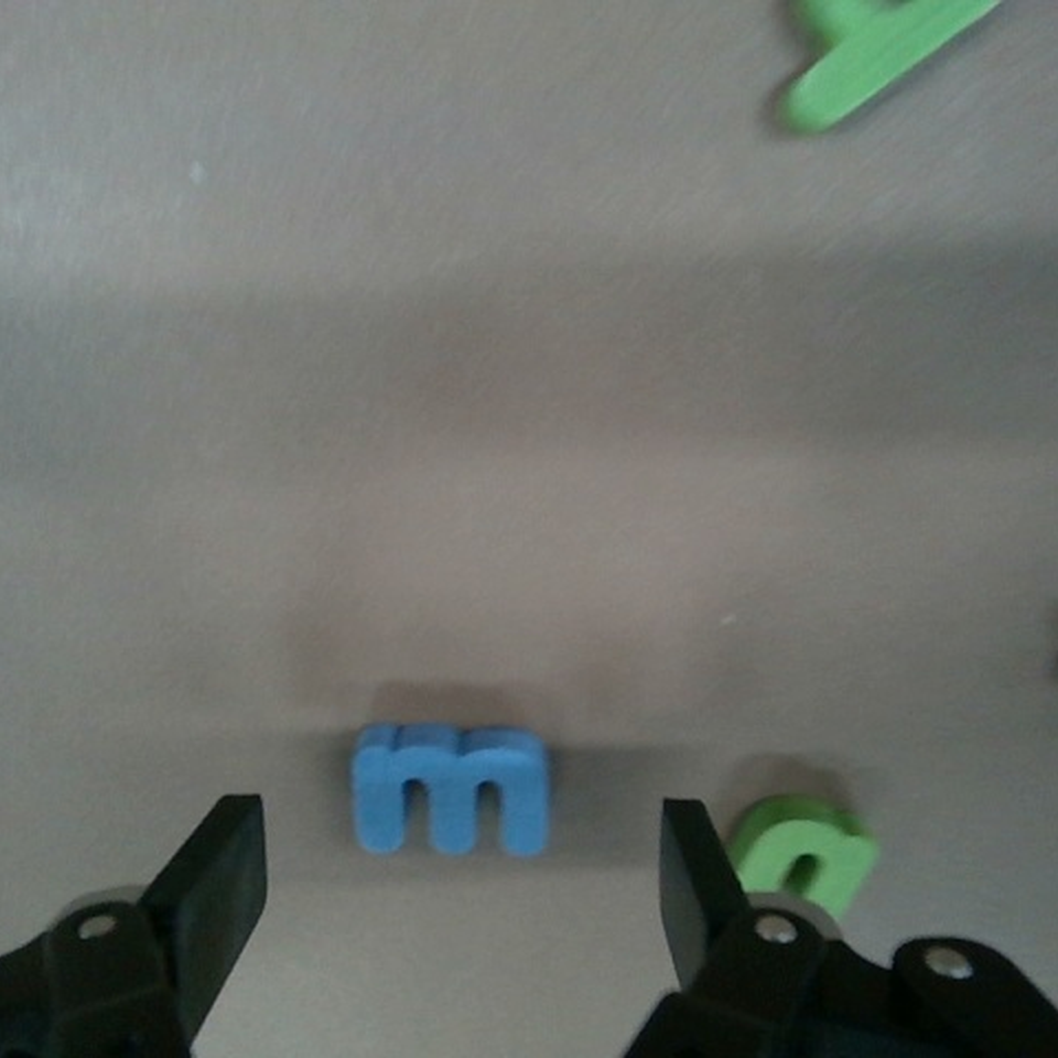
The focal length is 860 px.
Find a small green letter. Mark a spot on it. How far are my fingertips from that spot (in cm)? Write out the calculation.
Where the fingertips would meet: at (460, 861), depth: about 16.4 cm
Small green letter: at (799, 847), depth: about 16.1 cm
Ahead = object depth - fingertip depth = 16.1 - 16.4 = -0.3 cm
Right of the fingertips: about 6.4 cm
Down from the fingertips: about -0.4 cm
Distance = sqrt(ahead^2 + right^2 + down^2) = sqrt((-0.3)^2 + 6.4^2 + (-0.4)^2) = 6.4 cm
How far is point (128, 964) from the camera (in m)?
0.10
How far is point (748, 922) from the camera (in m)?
0.11
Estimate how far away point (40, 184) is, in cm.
13.3
